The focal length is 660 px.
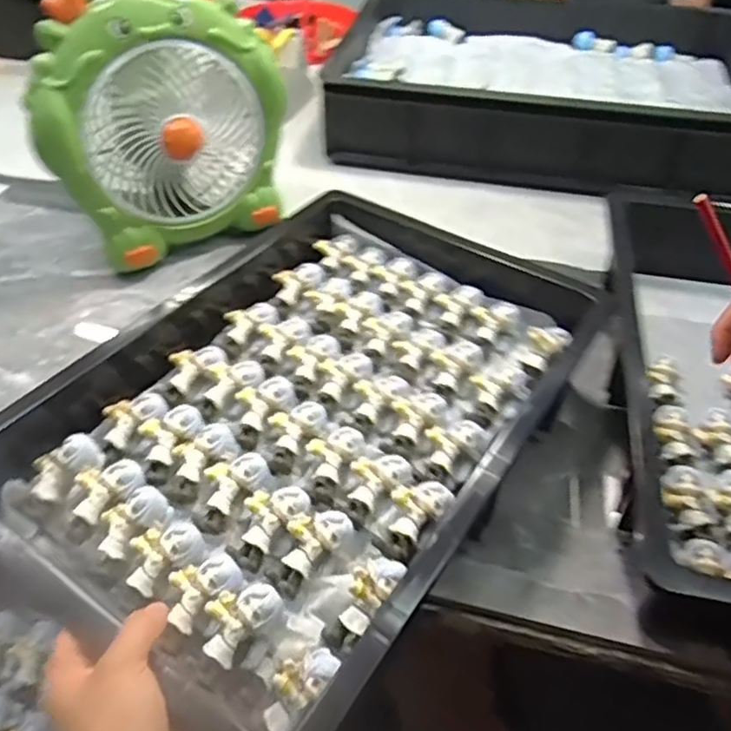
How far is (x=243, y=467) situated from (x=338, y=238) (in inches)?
11.39

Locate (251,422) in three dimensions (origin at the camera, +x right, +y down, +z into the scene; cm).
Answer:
(-8.8, 4.3, 51.2)

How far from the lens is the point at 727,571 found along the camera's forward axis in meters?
0.449

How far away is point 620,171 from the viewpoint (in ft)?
2.701

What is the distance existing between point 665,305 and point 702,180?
23.7 cm

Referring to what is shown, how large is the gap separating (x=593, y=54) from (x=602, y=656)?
890 mm

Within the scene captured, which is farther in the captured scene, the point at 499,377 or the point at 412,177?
the point at 412,177

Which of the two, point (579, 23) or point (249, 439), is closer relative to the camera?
point (249, 439)

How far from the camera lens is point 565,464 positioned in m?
0.548

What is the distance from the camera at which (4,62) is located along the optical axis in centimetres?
107.8

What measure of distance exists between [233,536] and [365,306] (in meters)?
0.243

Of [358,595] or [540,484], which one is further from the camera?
[540,484]

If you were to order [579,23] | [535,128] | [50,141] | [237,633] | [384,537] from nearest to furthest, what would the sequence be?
[237,633]
[384,537]
[50,141]
[535,128]
[579,23]

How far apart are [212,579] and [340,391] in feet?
0.591

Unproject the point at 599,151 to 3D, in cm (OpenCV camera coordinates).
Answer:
(29.3, -26.8, 80.7)

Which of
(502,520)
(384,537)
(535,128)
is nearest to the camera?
(384,537)

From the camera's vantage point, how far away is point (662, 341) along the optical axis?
0.620 m

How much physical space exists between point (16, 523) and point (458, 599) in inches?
11.94

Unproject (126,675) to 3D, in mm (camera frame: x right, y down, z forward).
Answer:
(-115, 149, 326)

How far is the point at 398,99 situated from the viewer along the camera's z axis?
816 mm

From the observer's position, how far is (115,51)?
23.33 inches

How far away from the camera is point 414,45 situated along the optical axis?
3.301 ft

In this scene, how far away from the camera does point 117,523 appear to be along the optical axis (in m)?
0.446
